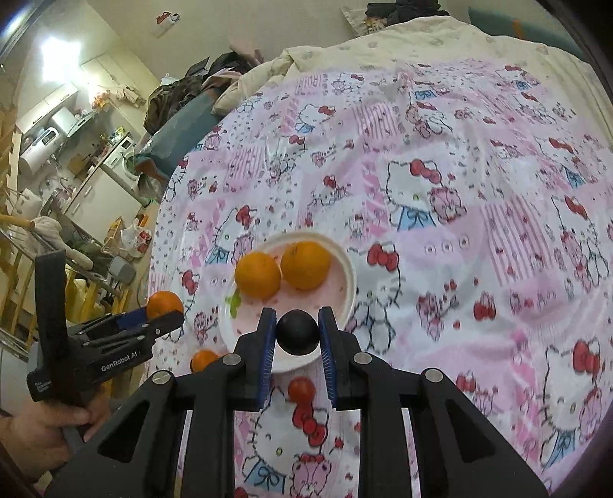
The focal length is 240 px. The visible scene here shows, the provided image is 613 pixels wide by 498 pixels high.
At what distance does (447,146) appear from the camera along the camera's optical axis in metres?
0.293

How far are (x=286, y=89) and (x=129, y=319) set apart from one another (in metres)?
0.734

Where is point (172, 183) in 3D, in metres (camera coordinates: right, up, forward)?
(-0.311, 0.178, 0.512)

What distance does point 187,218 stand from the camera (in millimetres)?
491

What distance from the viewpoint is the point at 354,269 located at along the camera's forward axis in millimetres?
268

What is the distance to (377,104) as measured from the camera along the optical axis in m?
0.403

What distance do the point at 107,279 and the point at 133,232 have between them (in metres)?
0.555

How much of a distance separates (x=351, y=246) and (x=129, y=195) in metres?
2.792

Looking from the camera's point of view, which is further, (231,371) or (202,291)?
(202,291)

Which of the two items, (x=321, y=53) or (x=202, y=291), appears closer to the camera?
(x=202, y=291)

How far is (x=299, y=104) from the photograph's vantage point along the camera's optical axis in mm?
534

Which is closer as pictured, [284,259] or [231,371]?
[231,371]

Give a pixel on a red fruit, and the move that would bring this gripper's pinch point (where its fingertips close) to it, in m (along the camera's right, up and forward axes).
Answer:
(301, 389), offset (0.003, -0.104, 0.092)

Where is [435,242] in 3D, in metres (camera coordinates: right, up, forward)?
(0.164, 0.015, 0.247)

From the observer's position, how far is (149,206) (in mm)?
2266

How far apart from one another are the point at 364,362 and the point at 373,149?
1.307 feet

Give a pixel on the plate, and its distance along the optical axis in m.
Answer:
(346, 264), 0.282 m

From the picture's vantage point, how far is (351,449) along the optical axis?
0.559ft

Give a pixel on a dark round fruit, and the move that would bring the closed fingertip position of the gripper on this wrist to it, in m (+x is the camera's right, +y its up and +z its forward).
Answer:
(297, 332), offset (-0.001, 0.000, -0.020)

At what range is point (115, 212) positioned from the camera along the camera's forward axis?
6.468ft
